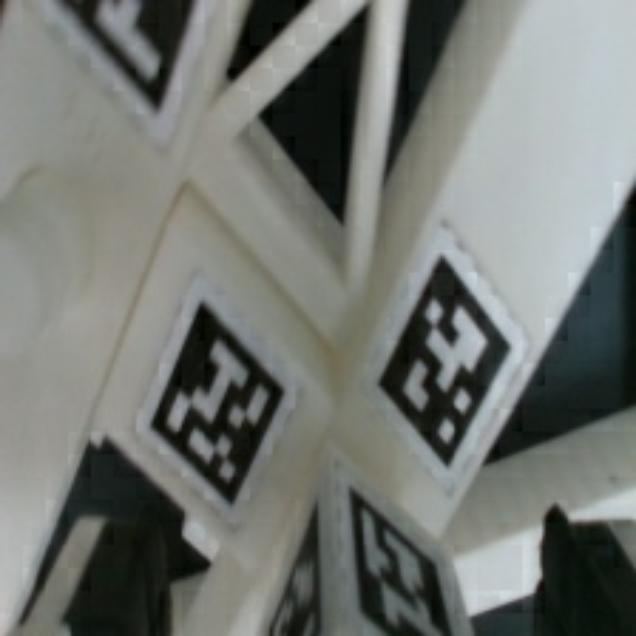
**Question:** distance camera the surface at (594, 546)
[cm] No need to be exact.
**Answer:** Approx. 7 cm.

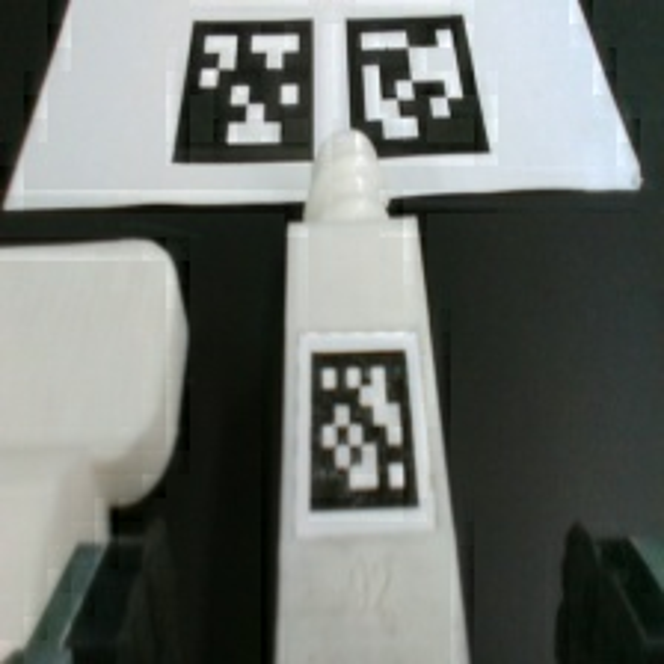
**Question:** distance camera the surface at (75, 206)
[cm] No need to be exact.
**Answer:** Approx. 15 cm.

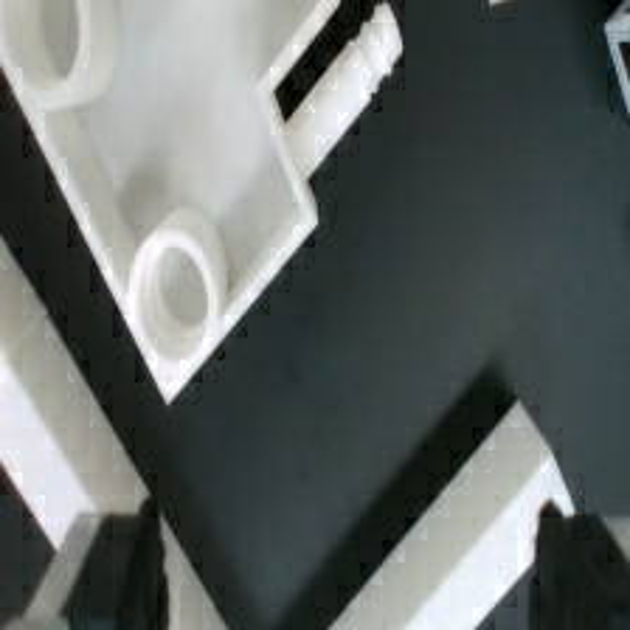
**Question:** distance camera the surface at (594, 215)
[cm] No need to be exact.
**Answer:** Approx. 20 cm.

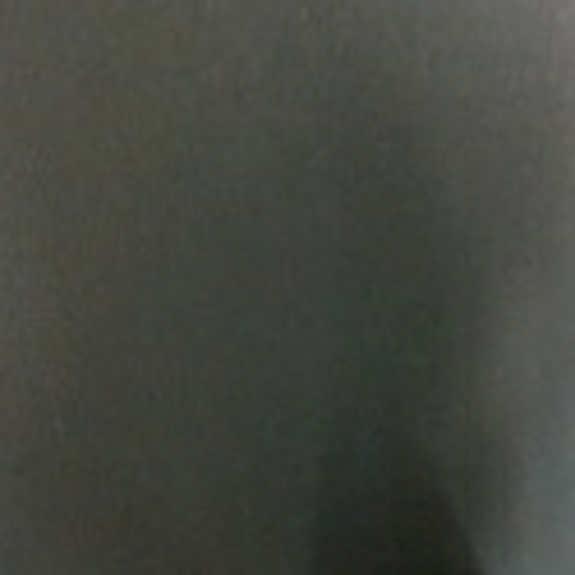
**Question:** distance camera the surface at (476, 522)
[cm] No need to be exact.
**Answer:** Approx. 10 cm.

